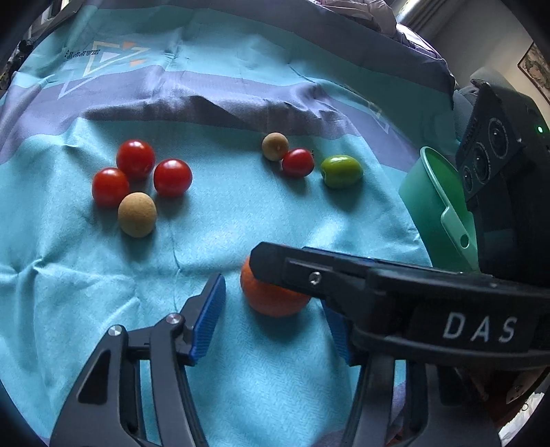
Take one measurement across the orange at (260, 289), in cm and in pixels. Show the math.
True size ≈ 3.7 cm
Endpoints: (240, 276), (297, 312)
Size in pixels = sqrt((297 - 240)^2 + (312 - 276)^2) = 67 px
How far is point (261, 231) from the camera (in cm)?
15.1
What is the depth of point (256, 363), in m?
0.102
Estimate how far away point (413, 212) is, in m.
0.199
